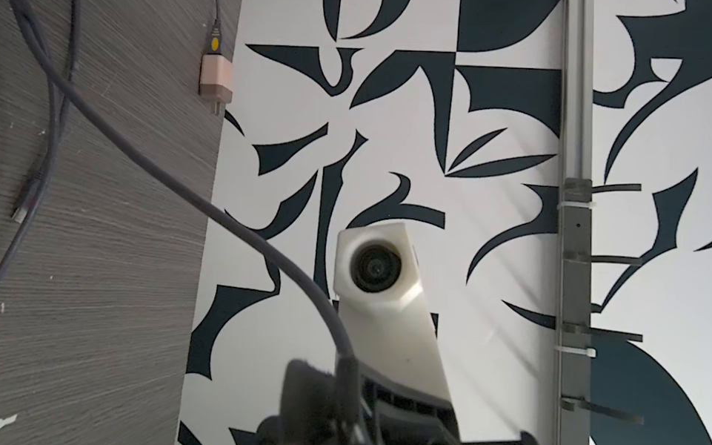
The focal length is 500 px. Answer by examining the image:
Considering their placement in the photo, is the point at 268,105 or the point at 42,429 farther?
the point at 268,105

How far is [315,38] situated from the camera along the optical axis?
2.330 ft

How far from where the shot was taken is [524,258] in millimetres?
646

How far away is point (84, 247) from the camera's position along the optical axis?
37.9cm

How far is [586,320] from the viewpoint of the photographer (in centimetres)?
59.8

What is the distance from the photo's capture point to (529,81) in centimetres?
67.4

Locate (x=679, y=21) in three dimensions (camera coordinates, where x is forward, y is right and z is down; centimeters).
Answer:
(66.4, 41.2, -24.3)

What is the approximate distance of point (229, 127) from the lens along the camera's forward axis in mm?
704

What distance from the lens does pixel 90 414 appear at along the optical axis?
1.351 feet

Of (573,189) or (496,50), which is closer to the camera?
(573,189)

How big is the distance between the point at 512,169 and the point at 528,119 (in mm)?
67

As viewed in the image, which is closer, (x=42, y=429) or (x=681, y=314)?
(x=42, y=429)

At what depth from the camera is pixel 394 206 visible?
66.8 centimetres

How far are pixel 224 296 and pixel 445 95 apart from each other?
396 mm

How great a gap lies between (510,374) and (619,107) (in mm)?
343

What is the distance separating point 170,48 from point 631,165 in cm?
56.0

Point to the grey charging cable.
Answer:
(217, 216)

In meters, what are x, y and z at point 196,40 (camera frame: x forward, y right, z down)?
(0.541, -0.182, -0.195)
